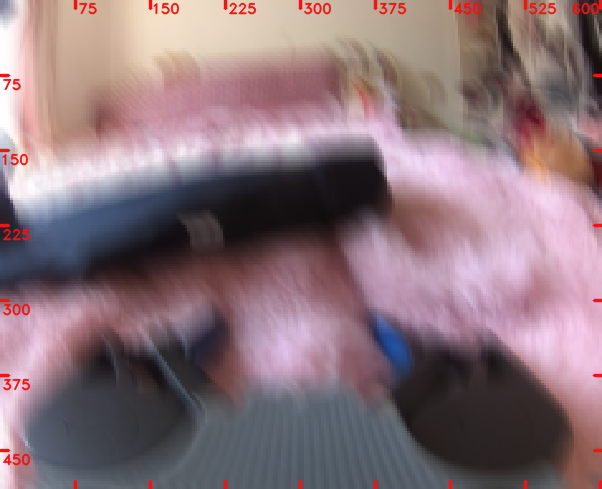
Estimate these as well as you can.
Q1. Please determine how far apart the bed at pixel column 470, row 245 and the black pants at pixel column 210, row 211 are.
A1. Straight line: 156 mm.

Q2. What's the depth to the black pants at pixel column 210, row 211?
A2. It's roughly 161 mm from the lens.

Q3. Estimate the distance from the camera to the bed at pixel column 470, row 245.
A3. It's about 144 mm away.

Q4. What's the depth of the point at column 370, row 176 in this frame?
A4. That's 168 mm.

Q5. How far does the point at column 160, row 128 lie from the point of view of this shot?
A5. Approximately 1732 mm.

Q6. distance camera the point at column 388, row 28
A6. The camera is 1641 mm from the point at column 388, row 28.

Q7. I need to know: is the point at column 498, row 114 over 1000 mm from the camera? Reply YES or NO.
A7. YES

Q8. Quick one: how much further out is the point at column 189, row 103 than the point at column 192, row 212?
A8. About 1542 mm.

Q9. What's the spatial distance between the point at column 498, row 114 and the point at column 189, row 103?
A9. Estimated: 2280 mm.

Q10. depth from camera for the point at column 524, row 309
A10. Looks like 109 mm.

